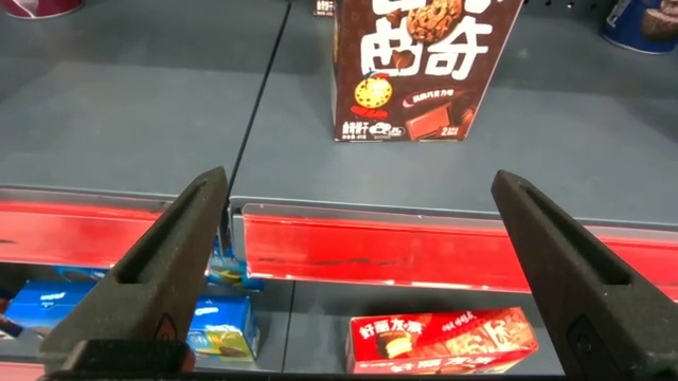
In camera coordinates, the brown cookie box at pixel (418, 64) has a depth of 19.5 centimeters.
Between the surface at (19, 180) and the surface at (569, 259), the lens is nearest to the surface at (569, 259).
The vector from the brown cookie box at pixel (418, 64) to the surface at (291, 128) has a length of 9.6 centimeters.
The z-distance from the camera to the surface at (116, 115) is 24.4 centimeters.
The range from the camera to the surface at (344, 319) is 57.6 centimeters.
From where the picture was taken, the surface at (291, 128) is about 24.2 centimeters away.
